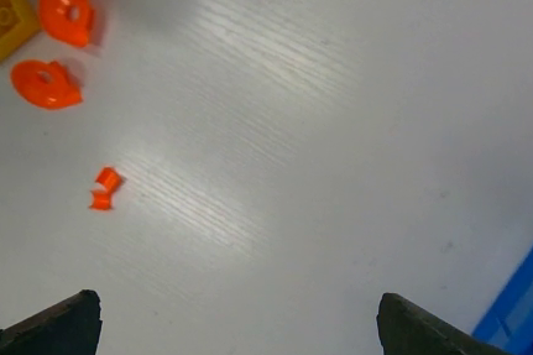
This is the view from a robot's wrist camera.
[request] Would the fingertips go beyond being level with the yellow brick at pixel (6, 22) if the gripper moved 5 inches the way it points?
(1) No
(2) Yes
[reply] 1
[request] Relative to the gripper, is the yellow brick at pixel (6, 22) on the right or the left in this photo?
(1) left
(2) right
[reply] 1
